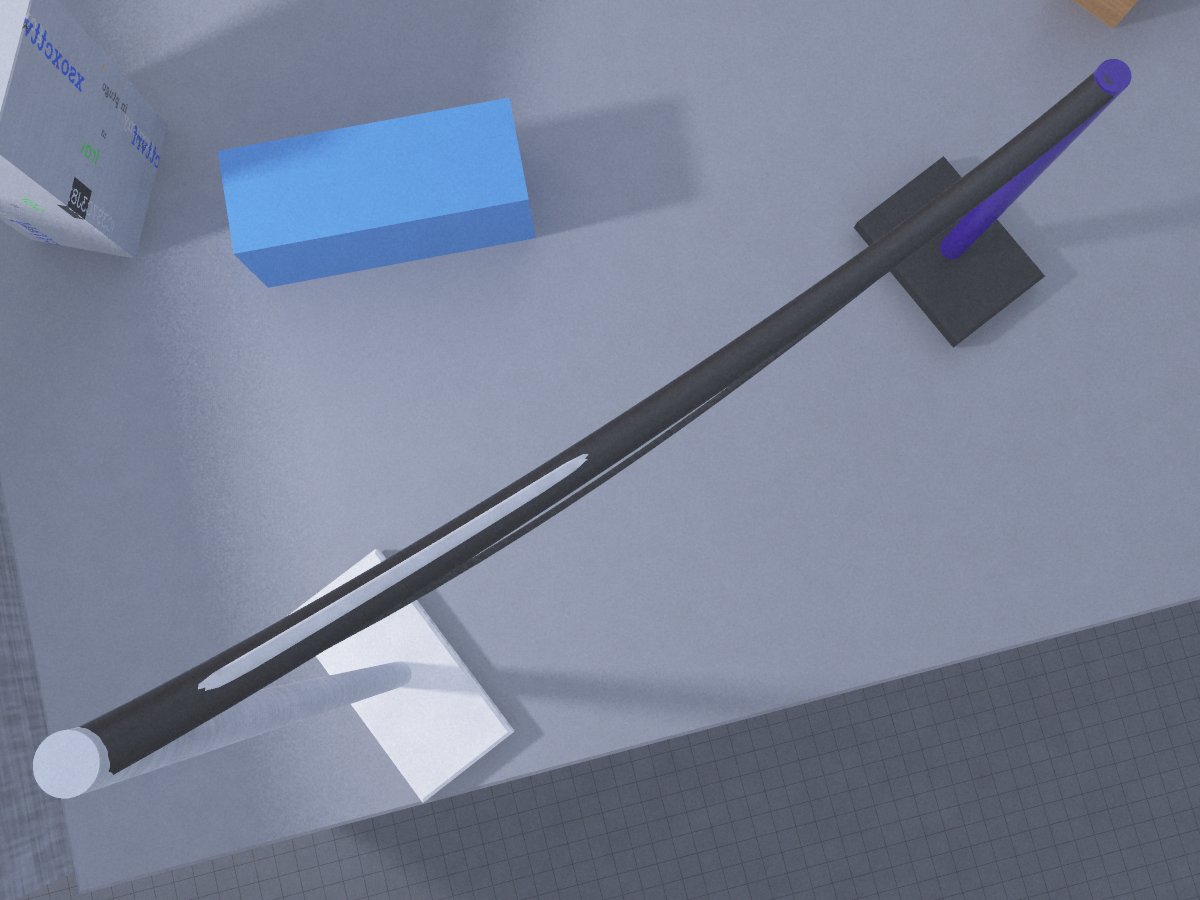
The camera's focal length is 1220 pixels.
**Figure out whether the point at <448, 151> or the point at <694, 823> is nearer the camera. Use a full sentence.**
Of the point at <448, 151> and the point at <694, 823>, the one nearer the lens is the point at <448, 151>.

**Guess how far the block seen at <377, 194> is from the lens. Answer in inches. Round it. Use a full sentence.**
The block seen at <377, 194> lies at roughly 26 in from the camera.

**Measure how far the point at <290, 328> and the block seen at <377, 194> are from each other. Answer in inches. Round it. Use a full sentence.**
The vector from the point at <290, 328> to the block seen at <377, 194> has a length of 4 in.

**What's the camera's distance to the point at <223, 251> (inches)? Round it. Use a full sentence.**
From where the picture was taken, the point at <223, 251> is about 29 in away.

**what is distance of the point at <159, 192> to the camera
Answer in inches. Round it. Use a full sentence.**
The point at <159, 192> sits 29 in from the camera.

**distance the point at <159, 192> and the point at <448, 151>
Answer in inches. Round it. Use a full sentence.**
The distance separating the point at <159, 192> and the point at <448, 151> is roughly 8 in.

